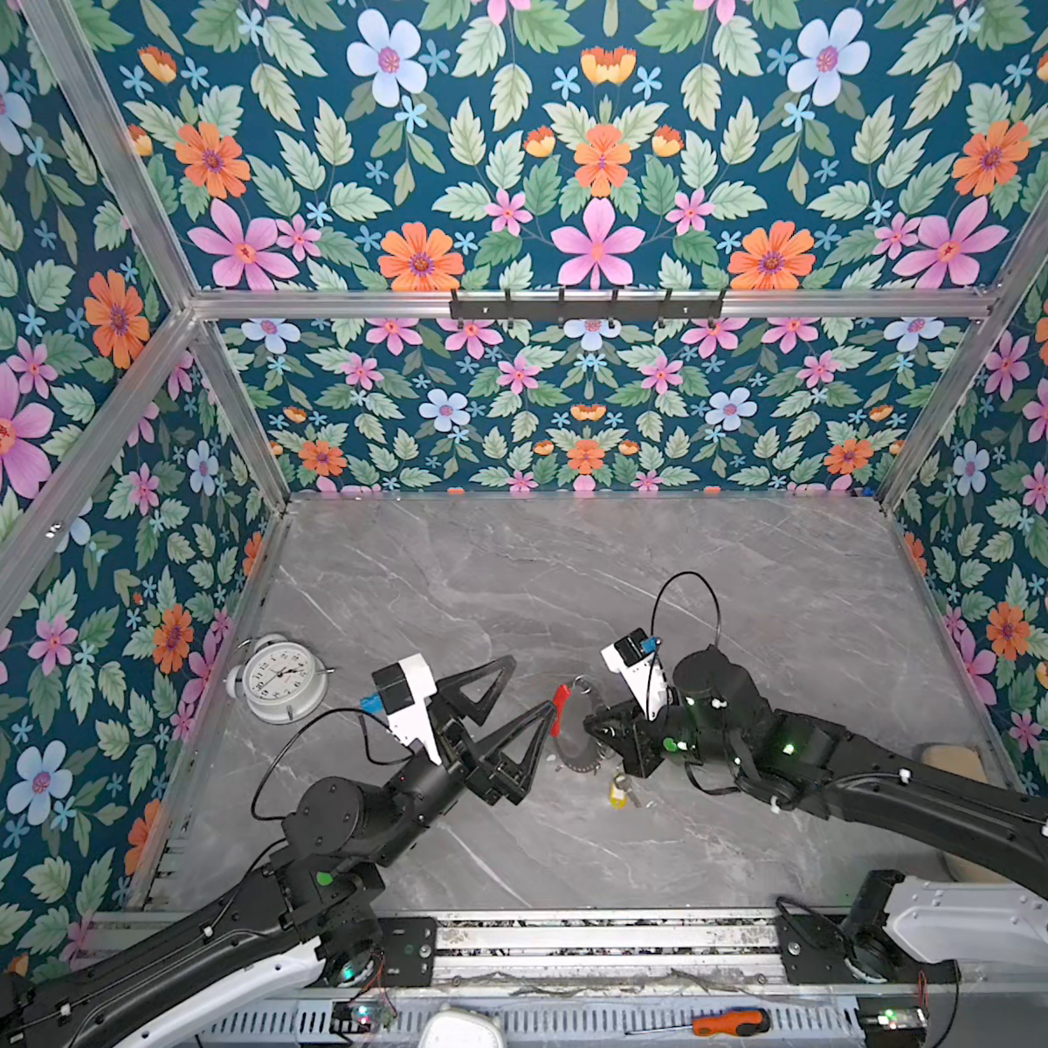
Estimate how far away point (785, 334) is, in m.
1.014
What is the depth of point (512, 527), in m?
1.192
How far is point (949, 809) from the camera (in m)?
0.491
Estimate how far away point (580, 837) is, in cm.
84.3
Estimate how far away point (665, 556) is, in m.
1.146
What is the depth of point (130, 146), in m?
0.794
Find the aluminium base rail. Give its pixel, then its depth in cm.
(699, 948), 76.7 cm
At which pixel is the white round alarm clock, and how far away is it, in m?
(280, 679), 0.945 m
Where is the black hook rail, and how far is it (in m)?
(508, 309), 0.940 m
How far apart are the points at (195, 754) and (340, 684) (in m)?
0.236
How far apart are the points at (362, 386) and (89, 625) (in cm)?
53.6
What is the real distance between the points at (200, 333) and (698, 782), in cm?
93.5
